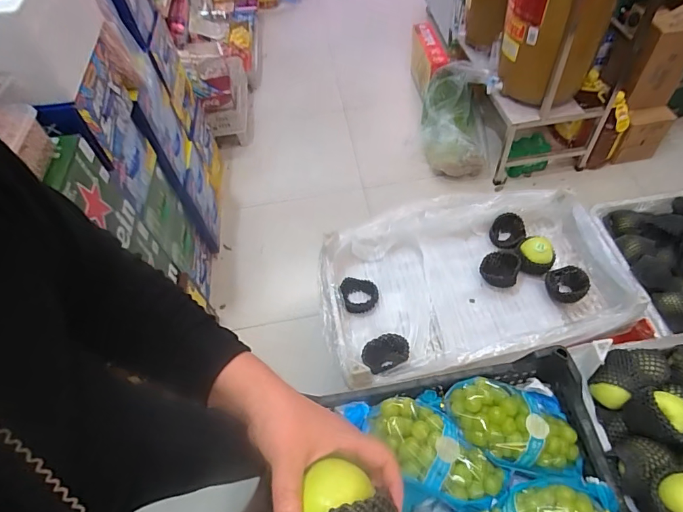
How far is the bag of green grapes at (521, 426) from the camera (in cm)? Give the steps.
Edges: (443, 407), (578, 446)
Actual size ~ 23.2 cm
Apparent size = sqrt((578 - 443)**2 + (446 - 407)**2) = 141 px
Focal length ~ 430 px
Depth = focal length * actual size / apparent size = 430 * 23.2 / 141 = 70.8 cm
